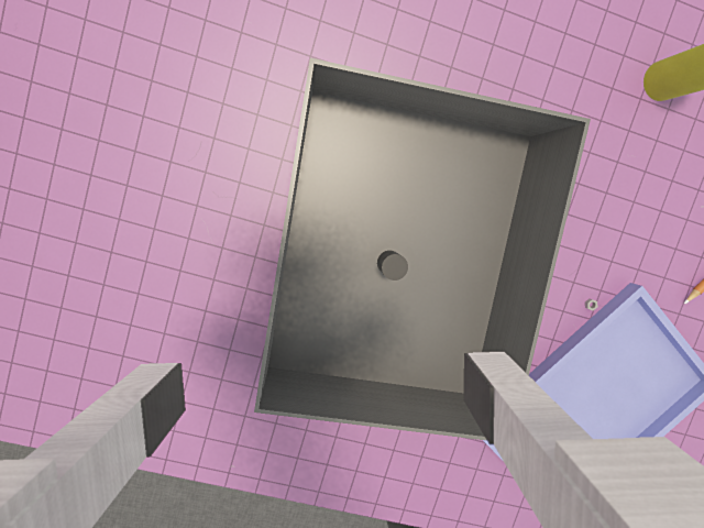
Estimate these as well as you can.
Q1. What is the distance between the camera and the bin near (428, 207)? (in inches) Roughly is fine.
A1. 16 in

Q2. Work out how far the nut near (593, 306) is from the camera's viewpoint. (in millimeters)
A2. 432 mm

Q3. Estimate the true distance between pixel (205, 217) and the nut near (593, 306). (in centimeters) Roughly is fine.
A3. 37 cm

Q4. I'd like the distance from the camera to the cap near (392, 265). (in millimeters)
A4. 379 mm

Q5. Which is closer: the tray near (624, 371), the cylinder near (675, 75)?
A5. the cylinder

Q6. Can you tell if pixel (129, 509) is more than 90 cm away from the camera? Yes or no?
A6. yes

